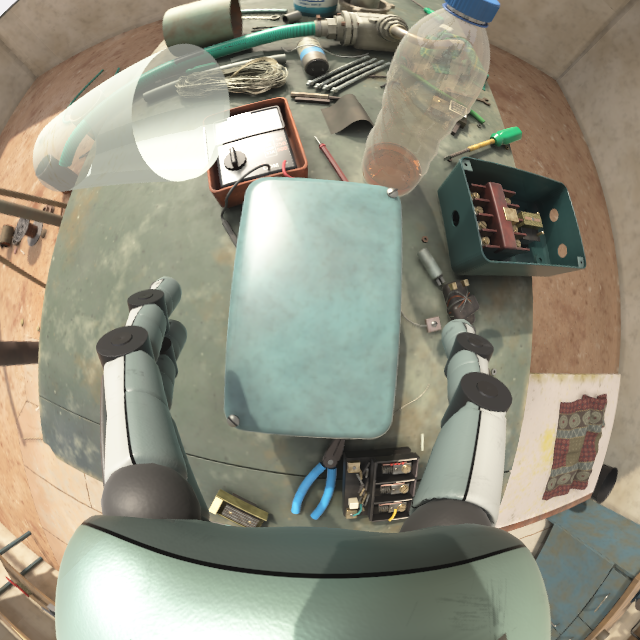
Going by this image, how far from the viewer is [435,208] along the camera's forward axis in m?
0.297

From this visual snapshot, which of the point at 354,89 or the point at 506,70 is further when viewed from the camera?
the point at 506,70

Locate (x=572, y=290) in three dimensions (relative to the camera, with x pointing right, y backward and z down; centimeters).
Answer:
(142.4, -110.6, -16.6)

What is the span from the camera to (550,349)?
3.536 ft

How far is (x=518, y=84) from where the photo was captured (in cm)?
121.3

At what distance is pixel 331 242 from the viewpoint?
0.175 metres

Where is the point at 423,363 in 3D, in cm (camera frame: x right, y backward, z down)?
(11.2, -28.5, 4.7)

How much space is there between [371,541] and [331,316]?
0.146 metres

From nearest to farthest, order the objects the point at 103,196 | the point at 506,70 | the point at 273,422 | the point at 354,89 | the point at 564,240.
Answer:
the point at 273,422 → the point at 564,240 → the point at 103,196 → the point at 354,89 → the point at 506,70

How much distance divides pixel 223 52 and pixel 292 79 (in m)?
0.147

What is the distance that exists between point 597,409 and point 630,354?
1.293 meters

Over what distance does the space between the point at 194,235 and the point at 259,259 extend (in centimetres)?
16.3

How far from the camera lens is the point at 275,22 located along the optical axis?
31.6cm

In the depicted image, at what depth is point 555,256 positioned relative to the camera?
0.922 feet

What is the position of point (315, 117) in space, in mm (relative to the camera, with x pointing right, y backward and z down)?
(-6, -300, -267)

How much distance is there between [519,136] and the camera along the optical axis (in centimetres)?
29.6

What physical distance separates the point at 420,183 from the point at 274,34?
0.351 metres

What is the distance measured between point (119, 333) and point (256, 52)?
0.517m

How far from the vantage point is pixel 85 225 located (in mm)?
280

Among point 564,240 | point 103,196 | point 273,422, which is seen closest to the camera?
point 273,422

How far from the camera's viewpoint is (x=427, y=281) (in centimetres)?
29.1

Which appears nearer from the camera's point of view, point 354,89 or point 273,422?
point 273,422

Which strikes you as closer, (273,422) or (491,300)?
(273,422)
